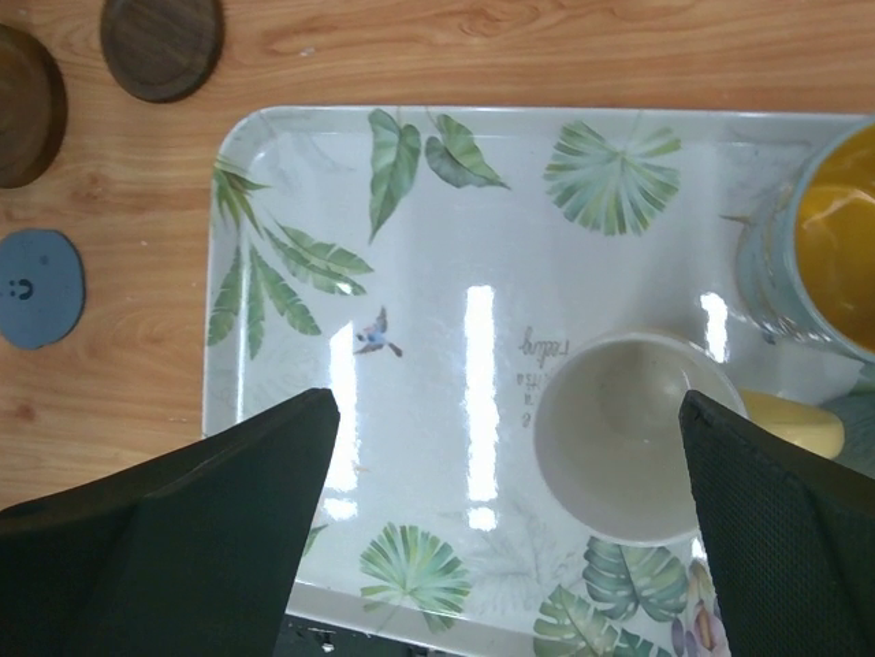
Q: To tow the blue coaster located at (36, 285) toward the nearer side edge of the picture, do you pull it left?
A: Yes
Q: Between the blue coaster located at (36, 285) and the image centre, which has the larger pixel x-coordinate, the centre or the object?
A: The centre
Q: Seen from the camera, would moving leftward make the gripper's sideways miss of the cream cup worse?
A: Yes
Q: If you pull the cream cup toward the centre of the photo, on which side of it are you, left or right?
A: Left
